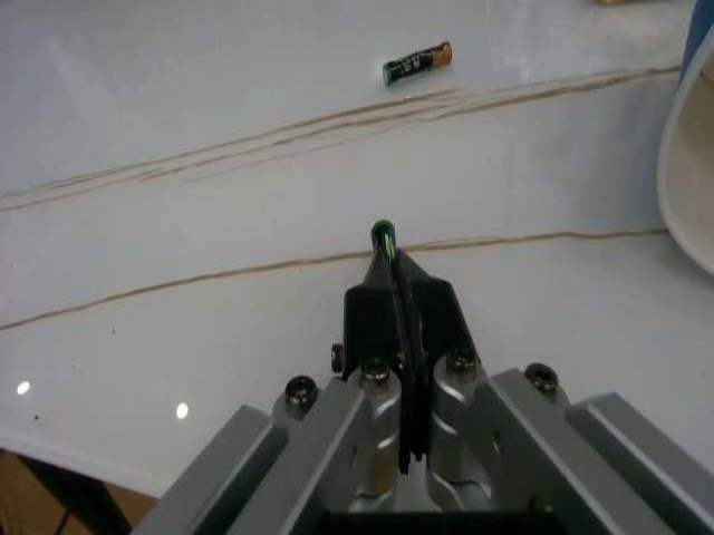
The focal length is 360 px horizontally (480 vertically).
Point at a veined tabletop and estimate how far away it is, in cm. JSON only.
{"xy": [167, 290], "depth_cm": 15.9}
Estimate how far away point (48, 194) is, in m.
0.207
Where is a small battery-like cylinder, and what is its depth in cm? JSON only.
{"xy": [416, 62], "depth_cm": 21.7}
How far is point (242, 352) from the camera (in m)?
0.138
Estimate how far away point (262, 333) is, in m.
0.141
